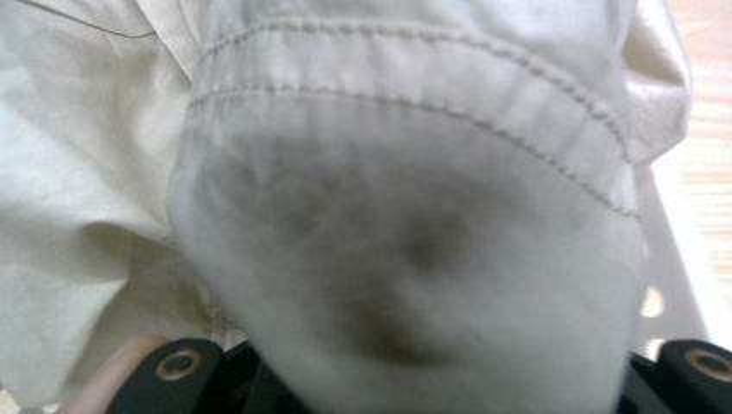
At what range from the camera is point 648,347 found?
0.550 ft

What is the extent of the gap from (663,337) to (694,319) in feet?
0.068

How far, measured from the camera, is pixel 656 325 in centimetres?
17.2

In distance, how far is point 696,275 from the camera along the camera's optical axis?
0.184 meters

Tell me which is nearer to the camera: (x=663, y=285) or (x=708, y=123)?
(x=663, y=285)

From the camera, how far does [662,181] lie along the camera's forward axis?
200mm

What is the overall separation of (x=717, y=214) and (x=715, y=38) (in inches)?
5.16

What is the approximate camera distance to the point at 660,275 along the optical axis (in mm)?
181

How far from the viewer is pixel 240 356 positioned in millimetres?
72

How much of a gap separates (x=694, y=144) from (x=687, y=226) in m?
0.054

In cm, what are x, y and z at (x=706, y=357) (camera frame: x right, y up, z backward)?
(5.9, -2.6, -6.5)

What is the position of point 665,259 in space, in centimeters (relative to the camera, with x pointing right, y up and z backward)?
(14.8, -2.6, -18.4)

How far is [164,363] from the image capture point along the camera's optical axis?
66 mm

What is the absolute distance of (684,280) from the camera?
0.598 feet

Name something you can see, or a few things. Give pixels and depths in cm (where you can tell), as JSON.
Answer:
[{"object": "cream cloth", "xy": [406, 259]}, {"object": "white basket", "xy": [682, 259], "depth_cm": 18.6}]

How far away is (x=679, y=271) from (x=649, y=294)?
2.3 cm
